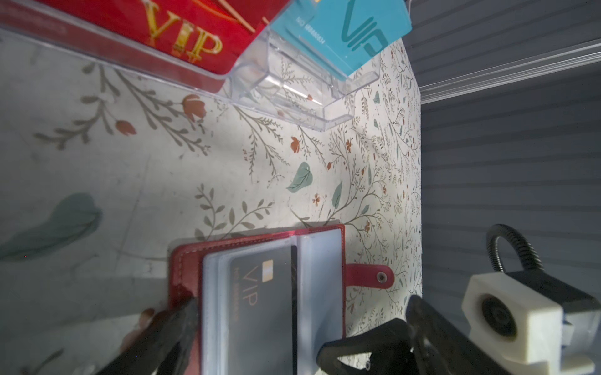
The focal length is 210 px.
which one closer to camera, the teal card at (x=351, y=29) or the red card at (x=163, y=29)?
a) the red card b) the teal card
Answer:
a) the red card
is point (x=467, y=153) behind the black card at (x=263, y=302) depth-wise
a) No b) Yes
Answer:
b) Yes
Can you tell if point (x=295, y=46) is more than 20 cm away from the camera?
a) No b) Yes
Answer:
a) No
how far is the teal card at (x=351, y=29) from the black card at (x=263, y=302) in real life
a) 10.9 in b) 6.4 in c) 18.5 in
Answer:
b) 6.4 in
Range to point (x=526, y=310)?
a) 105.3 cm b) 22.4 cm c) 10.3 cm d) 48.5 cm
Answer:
c) 10.3 cm
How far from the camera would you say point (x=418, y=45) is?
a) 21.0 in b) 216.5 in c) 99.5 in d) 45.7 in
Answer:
a) 21.0 in
